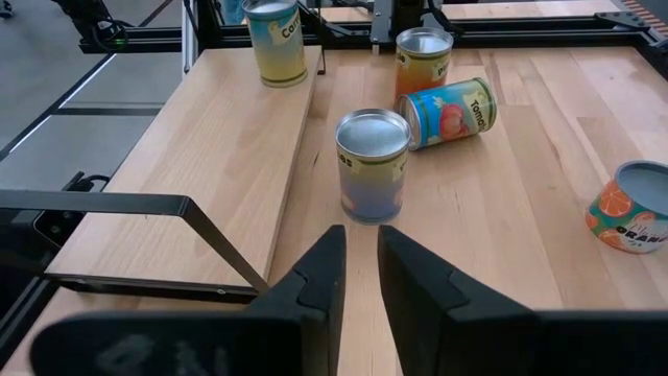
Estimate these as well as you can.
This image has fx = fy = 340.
lateral gap from the gripper to the blue-labelled can at x=372, y=130 (inches; count left as positive) = -1.0
move to the tomato can at x=449, y=113 in tool frame (inches; positive means left and up and forward) = (-4.7, +0.0, +11.5)
gripper approach offset of the blue-labelled can at x=372, y=130 (inches) = 8.4
